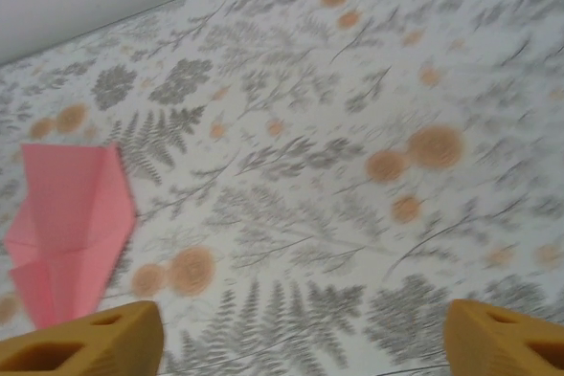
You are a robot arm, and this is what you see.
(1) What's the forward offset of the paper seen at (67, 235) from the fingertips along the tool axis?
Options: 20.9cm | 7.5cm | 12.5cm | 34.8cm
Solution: 20.9cm
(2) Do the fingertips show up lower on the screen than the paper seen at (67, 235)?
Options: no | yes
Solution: yes
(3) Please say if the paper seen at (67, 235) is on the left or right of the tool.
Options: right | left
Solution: left
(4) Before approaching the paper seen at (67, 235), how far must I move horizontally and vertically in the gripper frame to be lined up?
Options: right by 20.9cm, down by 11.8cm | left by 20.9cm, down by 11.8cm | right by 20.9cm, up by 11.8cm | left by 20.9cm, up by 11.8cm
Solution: left by 20.9cm, down by 11.8cm
